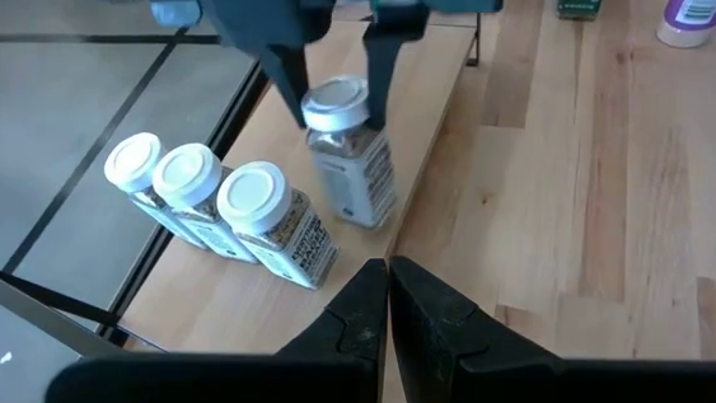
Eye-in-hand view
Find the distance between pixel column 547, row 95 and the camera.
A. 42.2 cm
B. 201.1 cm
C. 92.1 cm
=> A.
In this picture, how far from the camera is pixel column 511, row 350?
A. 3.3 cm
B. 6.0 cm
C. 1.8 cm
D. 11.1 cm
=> B.
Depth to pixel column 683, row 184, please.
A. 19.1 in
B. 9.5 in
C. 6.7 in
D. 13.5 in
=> D.
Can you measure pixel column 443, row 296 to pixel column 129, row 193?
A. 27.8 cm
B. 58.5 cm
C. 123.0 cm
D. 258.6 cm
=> A.
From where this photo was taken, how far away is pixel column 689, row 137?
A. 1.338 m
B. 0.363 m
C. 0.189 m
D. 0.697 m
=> B.
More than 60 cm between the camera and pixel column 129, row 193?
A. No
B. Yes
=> A.
